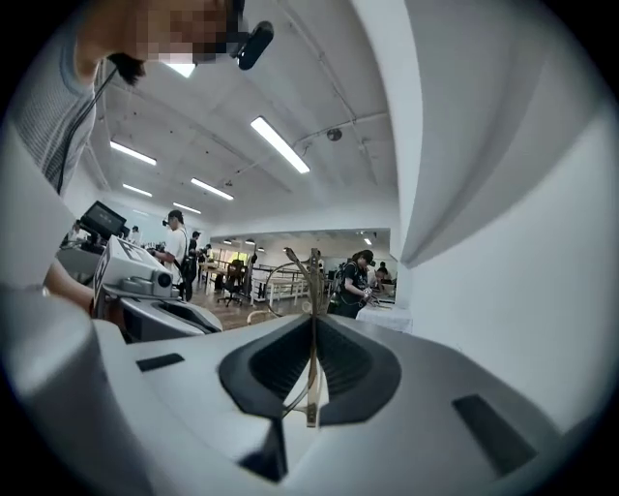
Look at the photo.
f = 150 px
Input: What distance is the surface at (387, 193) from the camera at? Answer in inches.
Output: 106.4 inches
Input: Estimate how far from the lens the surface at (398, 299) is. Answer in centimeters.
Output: 224.3 centimeters
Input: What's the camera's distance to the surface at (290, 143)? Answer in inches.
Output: 83.2 inches
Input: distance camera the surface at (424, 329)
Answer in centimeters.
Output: 79.3 centimeters
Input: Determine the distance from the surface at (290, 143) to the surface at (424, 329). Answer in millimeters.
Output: 2868 millimeters
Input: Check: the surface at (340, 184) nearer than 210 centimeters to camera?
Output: no
